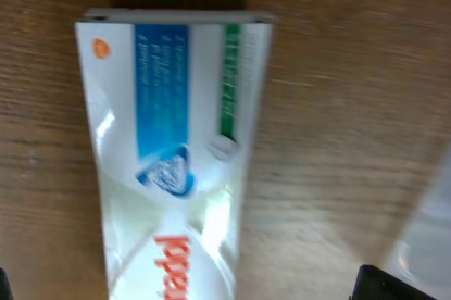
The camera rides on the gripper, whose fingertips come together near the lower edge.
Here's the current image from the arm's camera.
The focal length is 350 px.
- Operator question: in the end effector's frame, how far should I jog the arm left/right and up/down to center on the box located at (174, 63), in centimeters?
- 0.2 cm to the left, 5.5 cm up.
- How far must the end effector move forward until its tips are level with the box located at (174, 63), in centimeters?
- Approximately 2.1 cm.
